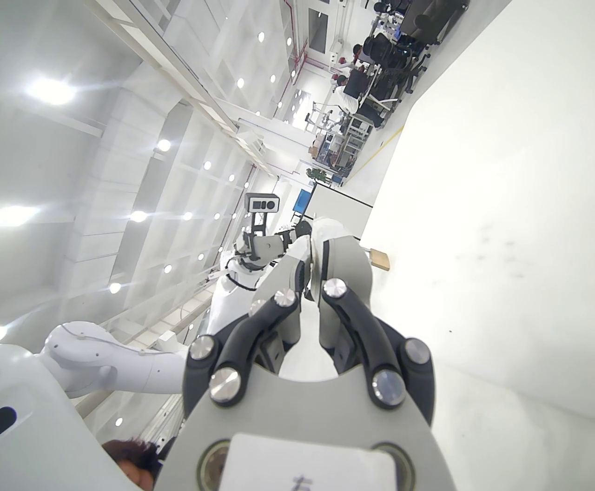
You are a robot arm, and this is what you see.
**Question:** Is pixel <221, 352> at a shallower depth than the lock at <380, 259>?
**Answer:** yep

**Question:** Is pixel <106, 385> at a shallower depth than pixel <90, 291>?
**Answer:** yep

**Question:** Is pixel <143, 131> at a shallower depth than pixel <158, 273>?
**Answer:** yep

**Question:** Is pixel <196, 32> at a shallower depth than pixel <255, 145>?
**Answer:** yep

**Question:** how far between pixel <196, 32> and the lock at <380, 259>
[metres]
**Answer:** About 4.46 metres.

